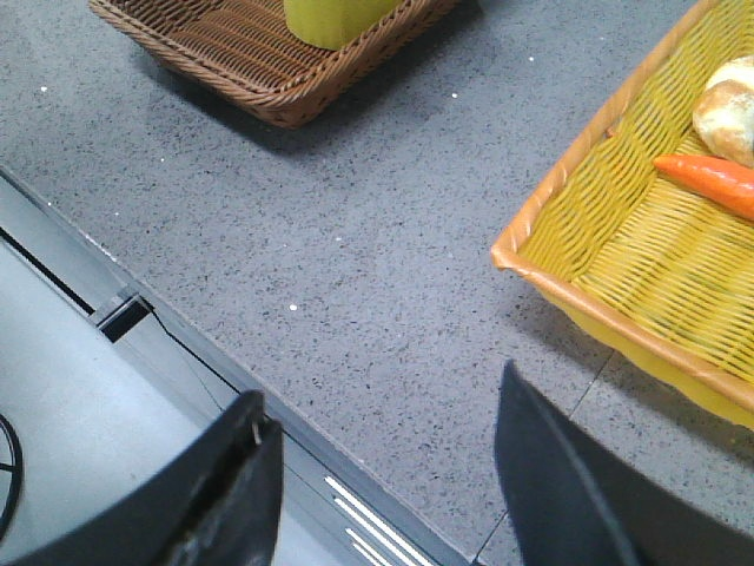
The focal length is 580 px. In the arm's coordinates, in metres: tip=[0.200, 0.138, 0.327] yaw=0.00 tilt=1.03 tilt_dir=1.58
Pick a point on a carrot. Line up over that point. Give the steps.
Carrot: at (719, 179)
Going straight down, the gripper lands: below the image
Gap right in the image ≈ 0.220 m
Gap up in the image ≈ 0.238 m
Image right, in the arm's axes = (cos(yaw), sin(yaw)) = (cos(0.00), sin(0.00)) = (1.000, 0.000)
Image up, in the arm's axes = (-sin(yaw), cos(yaw)) = (0.000, 1.000)
Move = gap right · image right + gap up · image up = 0.220 · (1.000, 0.000) + 0.238 · (0.000, 1.000) = (0.220, 0.238) m
Target = tip + move = (0.200, 0.138) + (0.220, 0.238) = (0.420, 0.376) m
Length of the move = √(0.220² + 0.238²) = 0.324 m
Lined up before moving (within 0.02 m)? 0.324 ≥ 0.02, so no
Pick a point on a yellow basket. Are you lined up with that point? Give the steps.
Yellow basket: at (645, 262)
Going straight down, the gripper lands: below the image
Gap right in the image ≈ 0.164 m
Gap up in the image ≈ 0.188 m
Image right, in the arm's axes = (cos(yaw), sin(yaw)) = (cos(0.00), sin(0.00)) = (1.000, 0.000)
Image up, in the arm's axes = (-sin(yaw), cos(yaw)) = (0.000, 1.000)
Move = gap right · image right + gap up · image up = 0.164 · (1.000, 0.000) + 0.188 · (0.000, 1.000) = (0.164, 0.188) m
Target = tip + move = (0.200, 0.138) + (0.164, 0.188) = (0.364, 0.326) m
Length of the move = √(0.164² + 0.188²) = 0.249 m
Lined up (within 0.02 m)? 0.249 ≥ 0.02, so no
